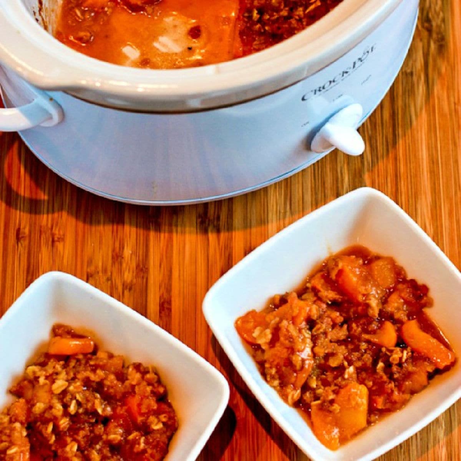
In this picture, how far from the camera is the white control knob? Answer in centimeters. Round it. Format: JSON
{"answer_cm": 51}
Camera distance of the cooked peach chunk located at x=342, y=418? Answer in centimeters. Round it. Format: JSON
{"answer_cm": 54}
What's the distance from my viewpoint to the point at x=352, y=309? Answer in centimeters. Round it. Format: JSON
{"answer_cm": 56}
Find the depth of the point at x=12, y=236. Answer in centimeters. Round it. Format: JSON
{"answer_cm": 59}
